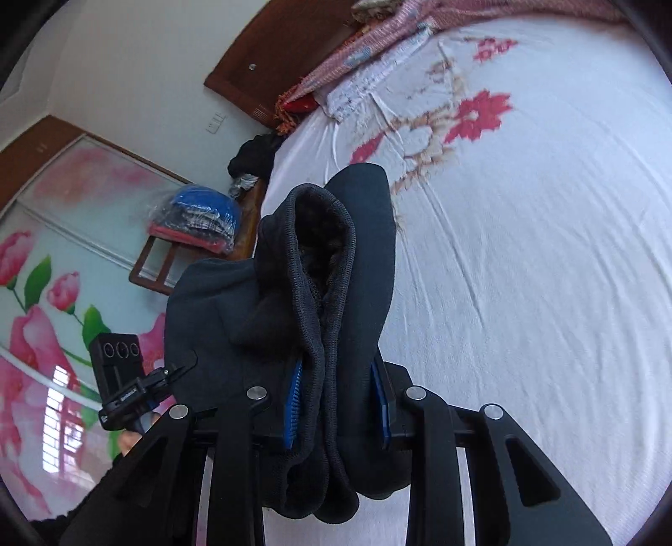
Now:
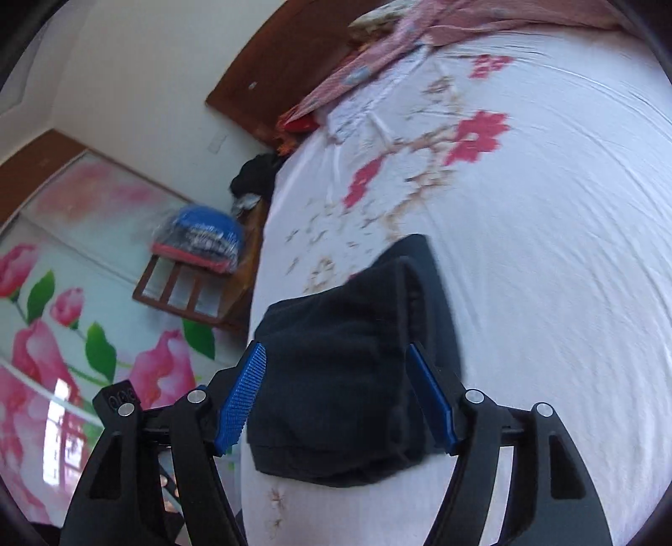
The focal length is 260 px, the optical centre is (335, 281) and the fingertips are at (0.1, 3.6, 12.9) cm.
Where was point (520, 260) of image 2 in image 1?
[521, 238]
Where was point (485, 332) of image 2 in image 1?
[485, 312]
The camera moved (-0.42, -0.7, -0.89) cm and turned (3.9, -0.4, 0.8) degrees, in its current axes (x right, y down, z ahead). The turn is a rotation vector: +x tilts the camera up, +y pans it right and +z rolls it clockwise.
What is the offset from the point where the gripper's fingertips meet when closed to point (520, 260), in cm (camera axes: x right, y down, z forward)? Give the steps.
Same point in image 1: (521, 238)
Lens distortion: too large to triangulate
Estimated depth ≈ 18.0 cm
Right of the camera ≈ 15.8 cm
Down from the camera ≈ -1.8 cm
From the fingertips = (right, down, depth) − fingertips = (15.8, -1.8, 18.0) − (0.1, 3.6, 12.9) = (15.7, -5.4, 5.1) cm
Would closing now pinch that exact spot? no
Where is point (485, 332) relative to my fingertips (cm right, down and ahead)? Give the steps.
Same point in image 1: (485, 312)
Lens distortion: too large to triangulate
Estimated depth ≈ 18.4 cm
Right of the camera ≈ 12.3 cm
Down from the camera ≈ 4.1 cm
From the fingertips = (right, down, depth) − fingertips = (12.3, 4.1, 18.4) − (0.1, 3.6, 12.9) = (12.2, 0.5, 5.5) cm
Would closing now pinch that exact spot? no
